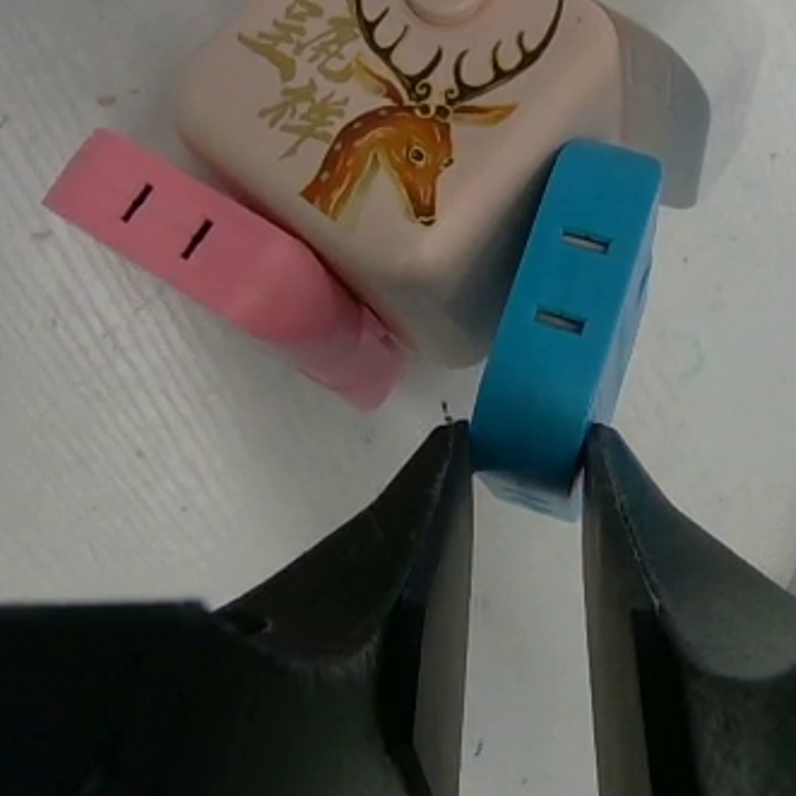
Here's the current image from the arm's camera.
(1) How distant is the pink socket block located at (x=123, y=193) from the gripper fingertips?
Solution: The Euclidean distance from the gripper fingertips to the pink socket block located at (x=123, y=193) is 0.072 m.
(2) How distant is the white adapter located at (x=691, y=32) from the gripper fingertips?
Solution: The Euclidean distance from the gripper fingertips to the white adapter located at (x=691, y=32) is 0.072 m.
